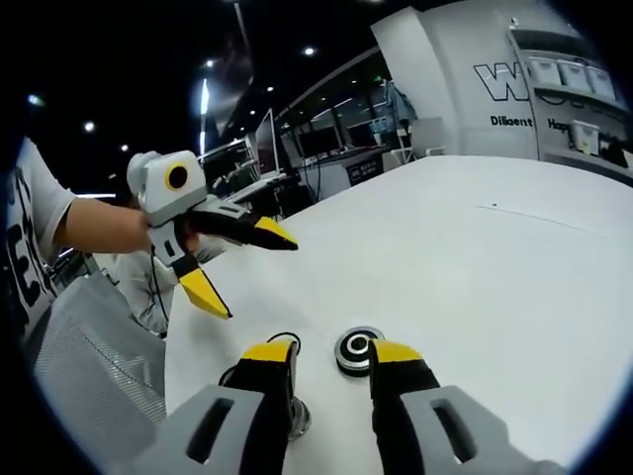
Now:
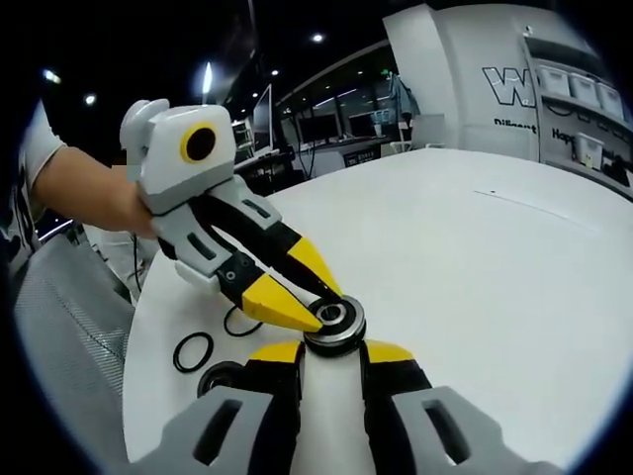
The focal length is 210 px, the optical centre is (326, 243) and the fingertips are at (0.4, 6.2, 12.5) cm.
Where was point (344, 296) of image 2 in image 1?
[367, 328]
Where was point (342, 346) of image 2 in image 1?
[363, 371]
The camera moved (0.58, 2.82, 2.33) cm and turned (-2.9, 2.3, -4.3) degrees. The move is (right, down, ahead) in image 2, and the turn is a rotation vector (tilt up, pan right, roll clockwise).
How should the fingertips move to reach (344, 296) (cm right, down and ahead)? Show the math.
Same point in image 1: (367, 328)
Lens distortion: too large to triangulate
Depth ~ 13.9 cm
Right of the camera = (x - centre x) * depth / focal length = (344 - 326) * 13.9 / 210 = 1.2 cm
Down from the camera = (y - centre y) * depth / focal length = (296 - 243) * 13.9 / 210 = 3.5 cm
Offset = (right, down, depth) - fingertips = (1.2, 3.5, 13.9) - (0.4, 6.2, 12.5) = (0.8, -2.7, 1.4) cm
Would the fingertips close on that exact spot? no
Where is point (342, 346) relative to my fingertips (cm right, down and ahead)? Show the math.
Same point in image 1: (363, 371)
Lens distortion: too large to triangulate
Depth ~ 11.4 cm
Right of the camera ~ 1.0 cm
Down from the camera ~ 6.1 cm
Offset = (right, down, depth) - fingertips = (1.0, 6.1, 11.4) - (0.4, 6.2, 12.5) = (0.6, -0.1, -1.1) cm
Would the fingertips close on that exact spot? yes
